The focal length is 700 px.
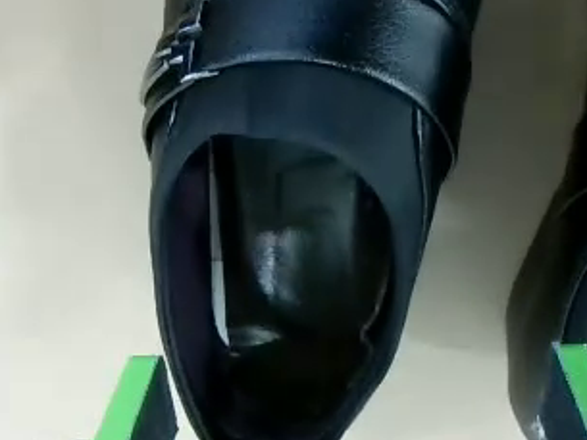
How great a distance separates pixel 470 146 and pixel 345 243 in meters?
0.086

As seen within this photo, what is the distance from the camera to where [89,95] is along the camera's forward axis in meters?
0.244

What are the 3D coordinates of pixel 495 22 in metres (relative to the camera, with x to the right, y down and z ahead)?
(0.065, -0.064, 0.213)

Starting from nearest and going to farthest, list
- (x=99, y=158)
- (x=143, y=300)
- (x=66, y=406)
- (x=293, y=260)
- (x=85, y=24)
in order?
1. (x=293, y=260)
2. (x=85, y=24)
3. (x=99, y=158)
4. (x=143, y=300)
5. (x=66, y=406)

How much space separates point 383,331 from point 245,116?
0.066m

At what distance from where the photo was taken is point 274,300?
0.180 meters

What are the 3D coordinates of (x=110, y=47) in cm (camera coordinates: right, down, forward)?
(-6.5, -6.0, 23.4)

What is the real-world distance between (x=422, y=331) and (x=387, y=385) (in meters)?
0.031

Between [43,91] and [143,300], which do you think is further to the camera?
[143,300]

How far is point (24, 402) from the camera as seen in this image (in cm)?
32.3

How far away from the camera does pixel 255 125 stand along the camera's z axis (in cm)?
13.9

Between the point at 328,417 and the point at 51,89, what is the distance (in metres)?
0.154

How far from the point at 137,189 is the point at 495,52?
5.45 inches

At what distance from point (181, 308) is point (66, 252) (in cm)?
12.3

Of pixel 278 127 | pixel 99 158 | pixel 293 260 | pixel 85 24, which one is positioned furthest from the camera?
pixel 99 158

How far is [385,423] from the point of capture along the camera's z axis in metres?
0.295

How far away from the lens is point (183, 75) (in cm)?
15.3

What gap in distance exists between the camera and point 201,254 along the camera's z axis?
17.2 centimetres

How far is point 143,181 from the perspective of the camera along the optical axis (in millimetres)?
256

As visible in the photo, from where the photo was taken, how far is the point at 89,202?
264 millimetres

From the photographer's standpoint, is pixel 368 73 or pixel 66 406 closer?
pixel 368 73

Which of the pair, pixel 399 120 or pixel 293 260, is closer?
pixel 399 120

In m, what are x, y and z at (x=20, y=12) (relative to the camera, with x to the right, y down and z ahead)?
(-0.100, -0.073, 0.232)
